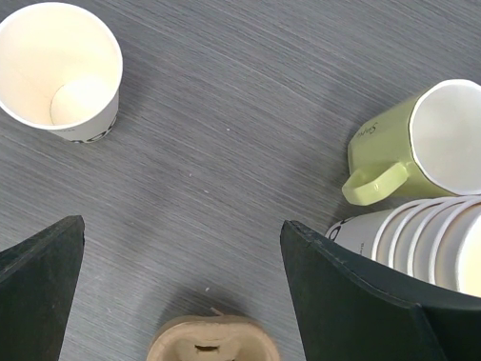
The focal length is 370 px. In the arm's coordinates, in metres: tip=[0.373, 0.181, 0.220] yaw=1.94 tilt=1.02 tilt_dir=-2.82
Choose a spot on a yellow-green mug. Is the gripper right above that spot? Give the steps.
Yellow-green mug: at (437, 141)
Where the gripper would land: (166, 234)
Offset right in the image ~ 0.235 m
Offset up in the image ~ 0.081 m
Image right, in the arm's axes = (cos(yaw), sin(yaw)) = (cos(1.94), sin(1.94)) = (-0.361, 0.933)
Image up, in the arm's axes = (-sin(yaw), cos(yaw)) = (-0.933, -0.361)
Move = offset right * image right + offset up * image up = 0.235 * (-0.361, 0.933) + 0.081 * (-0.933, -0.361) = (-0.160, 0.190) m
Goal = tip + move = (0.373, 0.181) + (-0.160, 0.190) = (0.213, 0.371) m
Length of the move = sqrt((-0.160)**2 + 0.190**2) = 0.248 m
Lined up (within 0.02 m)? 0.248 >= 0.02, so no
